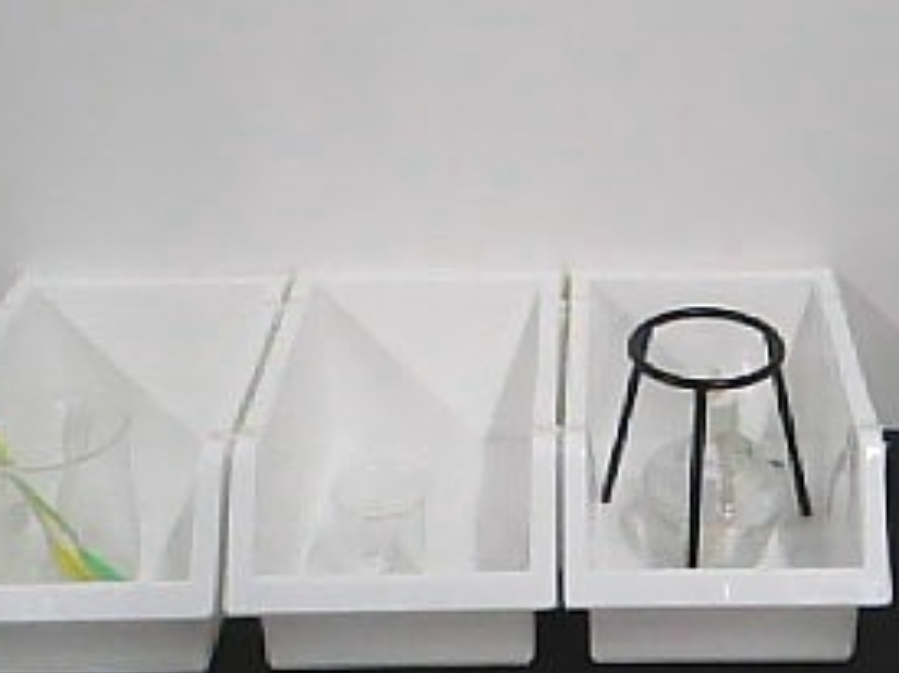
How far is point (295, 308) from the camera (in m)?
0.911
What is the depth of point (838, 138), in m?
0.911
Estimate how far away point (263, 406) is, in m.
0.805
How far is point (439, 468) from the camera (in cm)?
95.6
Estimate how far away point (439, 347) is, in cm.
94.2
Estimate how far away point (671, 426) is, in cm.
96.8
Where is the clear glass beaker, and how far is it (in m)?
(377, 501), 0.903 m
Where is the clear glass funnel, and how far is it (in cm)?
(86, 504), 91.4 cm
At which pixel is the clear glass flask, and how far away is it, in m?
(746, 498), 0.863 m
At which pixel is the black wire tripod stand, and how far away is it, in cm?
(701, 351), 94.5 cm
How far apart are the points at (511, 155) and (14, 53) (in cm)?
27.7
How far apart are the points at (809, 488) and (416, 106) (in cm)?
30.6
